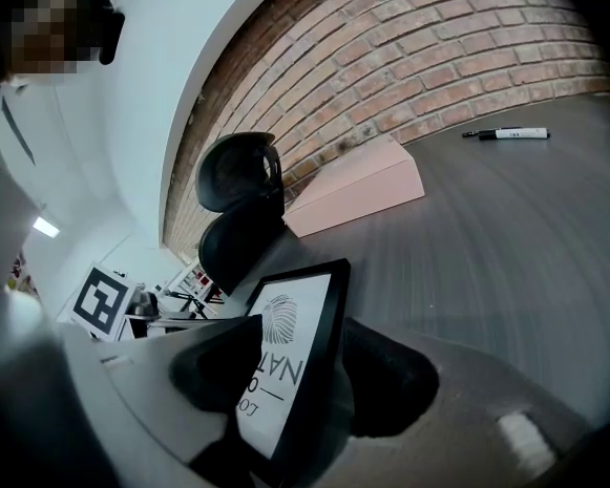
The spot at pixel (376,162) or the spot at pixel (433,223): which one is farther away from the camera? spot at pixel (376,162)
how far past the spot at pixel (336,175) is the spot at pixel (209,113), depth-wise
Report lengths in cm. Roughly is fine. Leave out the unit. 25
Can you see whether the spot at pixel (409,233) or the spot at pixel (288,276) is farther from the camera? spot at pixel (288,276)
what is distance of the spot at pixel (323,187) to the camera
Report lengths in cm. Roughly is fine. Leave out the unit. 28
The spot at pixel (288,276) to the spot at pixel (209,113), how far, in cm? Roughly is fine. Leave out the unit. 84
